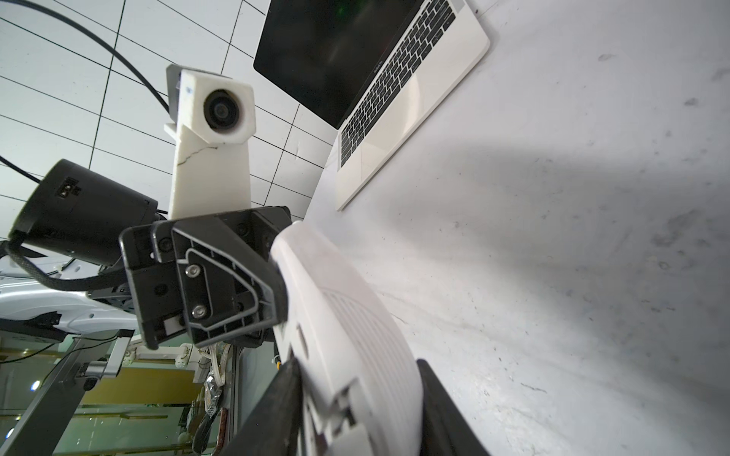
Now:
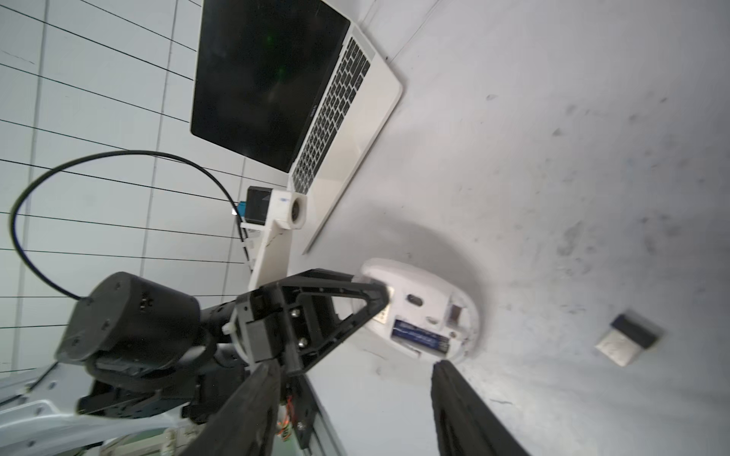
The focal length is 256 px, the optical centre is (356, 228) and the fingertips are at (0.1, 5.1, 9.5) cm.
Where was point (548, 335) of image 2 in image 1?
[613, 329]
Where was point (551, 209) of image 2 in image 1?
[656, 191]
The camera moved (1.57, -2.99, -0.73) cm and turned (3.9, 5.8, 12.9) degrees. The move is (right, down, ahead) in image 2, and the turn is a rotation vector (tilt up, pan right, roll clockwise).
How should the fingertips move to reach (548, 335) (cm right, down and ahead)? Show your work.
Same point in image 1: (613, 329)
Lens distortion: small
With the camera's turn undone = (613, 329) rotated by (-3.9, -5.8, -12.9) degrees = (586, 285)
Shift in y = 285 - 335 = -50 px
Pixels from centre = 285 - 228 = 57 px
Depth = (focal length * move down - pixels from centre * move ahead) / shift = (256 * (-2.99) - 57 * (-0.73)) / (-50) = (-765.44 - (-41.61)) / (-50) = -723.83 / (-50) = 14.5 cm
Right of the camera: about 10.9 cm
Down from the camera: about 5.7 cm
From the fingertips = (right, down, depth) - fingertips = (10.9, 5.7, 14.5) - (0.1, 5.1, 9.5) = (10.8, 0.6, 5.0) cm
Would the fingertips close on that exact spot? no
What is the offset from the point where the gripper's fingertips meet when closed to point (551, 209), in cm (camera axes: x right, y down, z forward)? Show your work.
Same point in image 1: (656, 191)
Lens distortion: small
With the camera's turn undone = (656, 191) rotated by (-3.9, -5.8, -12.9) degrees = (586, 156)
Shift in y = 156 - 209 = -53 px
Pixels from centre = 156 - 228 = -72 px
Depth = (focal length * move down - pixels from centre * move ahead) / shift = (256 * (-2.99) - (-72) * (-0.73)) / (-53) = (-765.44 - 52.56) / (-53) = -818 / (-53) = 15.4 cm
Right of the camera = (x - centre x) * depth / focal length = (551 - 356) * 15.4 / 256 = 11.7 cm
Down from the camera = (y - centre y) * depth / focal length = (209 - 228) * 15.4 / 256 = -1.1 cm
From the fingertips = (right, down, depth) - fingertips = (11.7, -1.1, 15.4) - (0.1, 5.1, 9.5) = (11.6, -6.2, 5.9) cm
Would the fingertips close on that exact spot? no
